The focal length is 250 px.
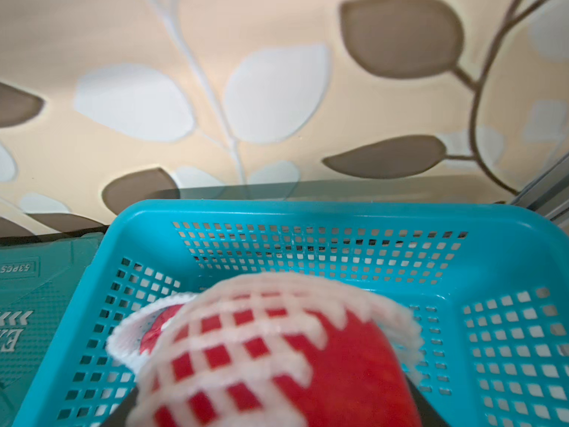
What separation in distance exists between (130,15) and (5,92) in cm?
11.2

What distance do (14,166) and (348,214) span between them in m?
0.297

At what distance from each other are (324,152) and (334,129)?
24mm

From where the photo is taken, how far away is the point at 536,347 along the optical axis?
0.183 meters

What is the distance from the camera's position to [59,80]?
0.502 feet

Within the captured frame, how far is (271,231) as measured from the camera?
0.731ft

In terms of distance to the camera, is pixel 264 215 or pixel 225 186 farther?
pixel 225 186

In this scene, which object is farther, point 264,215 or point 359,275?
point 359,275

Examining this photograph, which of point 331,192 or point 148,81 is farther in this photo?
point 331,192

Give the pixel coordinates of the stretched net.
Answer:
[235,332]

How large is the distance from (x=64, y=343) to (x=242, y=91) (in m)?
0.211

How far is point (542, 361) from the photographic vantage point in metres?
0.173

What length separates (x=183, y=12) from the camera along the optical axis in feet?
0.425

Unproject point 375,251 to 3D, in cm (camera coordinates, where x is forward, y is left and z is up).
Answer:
(22.7, -7.9, -3.1)

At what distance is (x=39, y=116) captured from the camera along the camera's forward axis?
0.172 metres

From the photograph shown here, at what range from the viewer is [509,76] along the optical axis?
175 millimetres

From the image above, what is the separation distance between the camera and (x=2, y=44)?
0.134 m

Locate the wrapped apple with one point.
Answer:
(352, 379)

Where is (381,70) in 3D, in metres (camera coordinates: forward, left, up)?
(0.165, -0.062, 0.086)
